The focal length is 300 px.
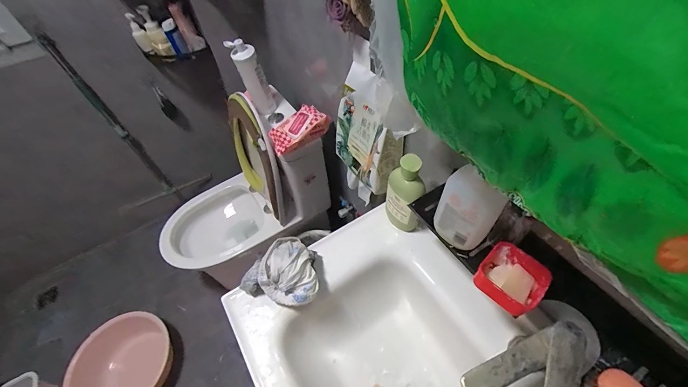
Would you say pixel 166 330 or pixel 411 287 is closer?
pixel 411 287

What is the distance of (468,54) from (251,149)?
44.13 inches

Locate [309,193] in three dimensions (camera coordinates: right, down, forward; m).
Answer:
(-0.128, 0.001, 1.134)

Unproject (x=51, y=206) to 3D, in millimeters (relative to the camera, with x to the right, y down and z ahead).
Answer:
(-1286, 59, 1340)

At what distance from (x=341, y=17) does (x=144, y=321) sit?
1.45 metres

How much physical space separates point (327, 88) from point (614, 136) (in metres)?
1.09

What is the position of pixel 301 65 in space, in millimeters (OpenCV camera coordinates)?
(-160, -482, 1143)

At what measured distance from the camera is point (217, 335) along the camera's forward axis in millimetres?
1400

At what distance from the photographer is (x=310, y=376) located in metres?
0.66

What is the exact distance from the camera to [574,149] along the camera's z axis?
0.645 ft

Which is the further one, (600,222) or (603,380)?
(603,380)

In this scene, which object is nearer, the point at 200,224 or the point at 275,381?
the point at 275,381

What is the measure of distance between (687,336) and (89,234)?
194.0 centimetres

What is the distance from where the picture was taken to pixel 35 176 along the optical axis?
1226 millimetres

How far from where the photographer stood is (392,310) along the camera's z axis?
71.9cm

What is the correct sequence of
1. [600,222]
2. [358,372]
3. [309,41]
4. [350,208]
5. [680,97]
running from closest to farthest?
[680,97] < [600,222] < [358,372] < [309,41] < [350,208]

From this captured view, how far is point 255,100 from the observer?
102.3 cm

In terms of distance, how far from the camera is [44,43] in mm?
982

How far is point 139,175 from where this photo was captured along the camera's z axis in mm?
1474

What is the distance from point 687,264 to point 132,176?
1.77 m

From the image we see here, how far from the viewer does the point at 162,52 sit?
1108 mm

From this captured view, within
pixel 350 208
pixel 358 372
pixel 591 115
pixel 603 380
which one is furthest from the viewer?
pixel 350 208
